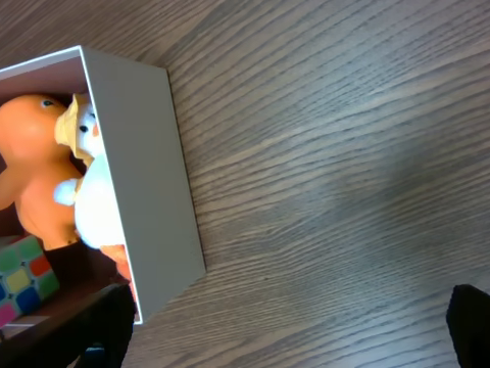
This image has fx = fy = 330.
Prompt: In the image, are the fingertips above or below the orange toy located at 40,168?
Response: below

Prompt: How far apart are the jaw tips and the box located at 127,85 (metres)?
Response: roughly 0.216 m

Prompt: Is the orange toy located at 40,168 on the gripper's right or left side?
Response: left

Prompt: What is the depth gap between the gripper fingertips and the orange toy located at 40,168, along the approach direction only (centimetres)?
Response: roughly 18.6 cm

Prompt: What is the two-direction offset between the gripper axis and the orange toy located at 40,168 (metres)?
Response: left by 0.211 m / down by 0.034 m

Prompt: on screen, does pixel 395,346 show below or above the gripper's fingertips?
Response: below

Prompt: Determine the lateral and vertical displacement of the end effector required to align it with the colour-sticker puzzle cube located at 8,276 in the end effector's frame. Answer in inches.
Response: left by 9.3 in / down by 4.6 in

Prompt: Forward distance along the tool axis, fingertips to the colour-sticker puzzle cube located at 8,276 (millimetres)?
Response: roughly 145 mm

